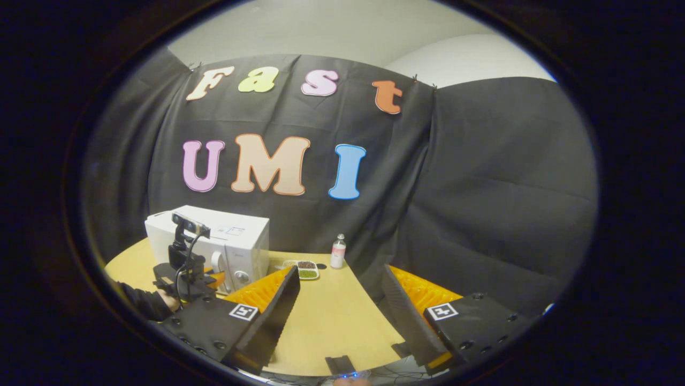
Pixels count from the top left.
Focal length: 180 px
Query: For this image, is the camera closer to pixel (267, 91) or not, when compared with pixel (394, 276)? Answer yes or no.
Result: No
Query: For this image, is the camera closer to pixel (388, 240) or not, when compared with pixel (374, 162)? Answer yes or no.
Result: No
Query: What's the depth to pixel (371, 225), in mm?
Result: 962
Query: Depth to pixel (314, 220), please. (Unit: mm)
Result: 871
Query: Please report the distance between the lens and pixel (322, 251). (Unit: mm)
Result: 918
